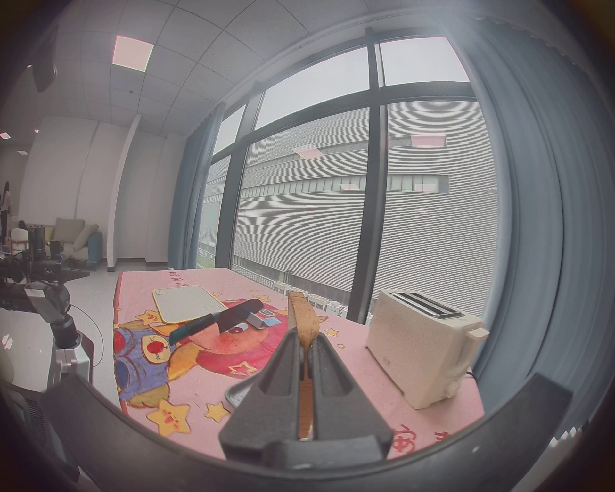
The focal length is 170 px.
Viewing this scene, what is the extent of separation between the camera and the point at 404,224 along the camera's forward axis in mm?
771

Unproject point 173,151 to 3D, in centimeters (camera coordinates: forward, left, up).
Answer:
(260.8, 277.9, 197.8)

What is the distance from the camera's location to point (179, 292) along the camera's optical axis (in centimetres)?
50.4

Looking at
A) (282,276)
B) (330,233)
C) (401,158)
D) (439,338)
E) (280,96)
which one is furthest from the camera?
(280,96)

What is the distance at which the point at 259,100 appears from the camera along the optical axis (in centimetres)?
165.3

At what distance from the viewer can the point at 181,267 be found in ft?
6.427

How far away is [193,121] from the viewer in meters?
2.256

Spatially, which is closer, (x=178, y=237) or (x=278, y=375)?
(x=278, y=375)

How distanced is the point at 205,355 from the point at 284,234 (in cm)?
108.2

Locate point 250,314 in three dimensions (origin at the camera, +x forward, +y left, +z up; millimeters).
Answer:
(440, 161, -196)

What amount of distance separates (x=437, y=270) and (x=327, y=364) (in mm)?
865

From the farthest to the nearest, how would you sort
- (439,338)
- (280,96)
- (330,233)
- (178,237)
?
(178,237), (280,96), (330,233), (439,338)

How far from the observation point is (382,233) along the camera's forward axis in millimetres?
831

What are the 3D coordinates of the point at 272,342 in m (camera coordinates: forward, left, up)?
(0.365, 0.083, -0.234)

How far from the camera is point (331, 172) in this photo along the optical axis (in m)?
1.079

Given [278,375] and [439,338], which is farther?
[439,338]

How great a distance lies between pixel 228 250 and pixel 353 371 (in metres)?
1.734

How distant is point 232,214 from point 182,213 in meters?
1.056

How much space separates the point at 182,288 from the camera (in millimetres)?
545

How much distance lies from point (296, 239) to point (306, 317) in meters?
1.145

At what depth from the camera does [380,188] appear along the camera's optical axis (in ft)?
2.525

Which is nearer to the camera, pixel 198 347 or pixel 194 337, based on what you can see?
pixel 198 347

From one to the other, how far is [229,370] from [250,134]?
2.026 meters
